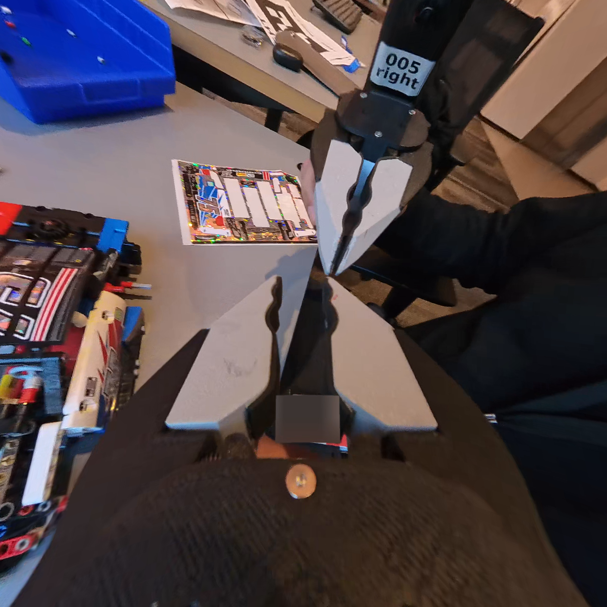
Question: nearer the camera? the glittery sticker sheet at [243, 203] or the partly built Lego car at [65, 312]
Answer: the partly built Lego car

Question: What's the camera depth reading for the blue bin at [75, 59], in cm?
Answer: approximately 40.2 cm

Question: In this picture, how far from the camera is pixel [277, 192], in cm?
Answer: approximately 41.0 cm

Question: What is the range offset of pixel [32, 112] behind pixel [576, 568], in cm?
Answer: approximately 14.6 cm

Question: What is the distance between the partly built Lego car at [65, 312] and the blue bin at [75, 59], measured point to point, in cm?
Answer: approximately 50.6 cm

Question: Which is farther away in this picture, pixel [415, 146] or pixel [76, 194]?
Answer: pixel [76, 194]

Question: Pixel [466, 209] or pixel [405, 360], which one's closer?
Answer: pixel [405, 360]

